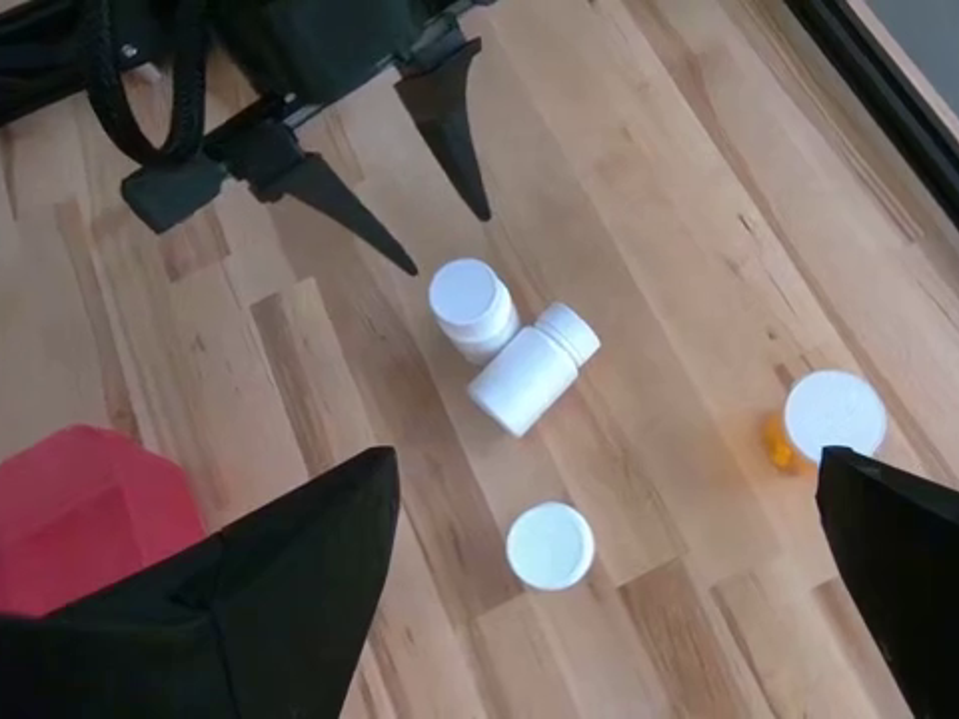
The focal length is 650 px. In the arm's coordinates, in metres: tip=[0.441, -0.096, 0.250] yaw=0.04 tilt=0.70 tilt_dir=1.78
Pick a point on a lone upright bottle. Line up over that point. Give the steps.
Lone upright bottle: at (550, 544)
Where the gripper would land: (643, 545)
Error right in the image ≈ -0.040 m
Error up in the image ≈ -0.002 m
Image right, in the arm's axes = (cos(yaw), sin(yaw)) = (cos(0.04), sin(0.04)) = (0.999, 0.040)
Image up, in the arm's axes = (-sin(yaw), cos(yaw)) = (-0.040, 0.999)
Move = error right × image right + error up × image up = -0.040 × (0.999, 0.040) + (-0.002) × (-0.040, 0.999) = (-0.040, -0.004) m
Goal = tip + move = (0.441, -0.096) + (-0.040, -0.004) = (0.401, -0.100) m
Distance to move = √((-0.040)² + (-0.004)²) = 0.040 m
Lined up to begin with (within 0.02 m)? 0.040 ≥ 0.02, so no
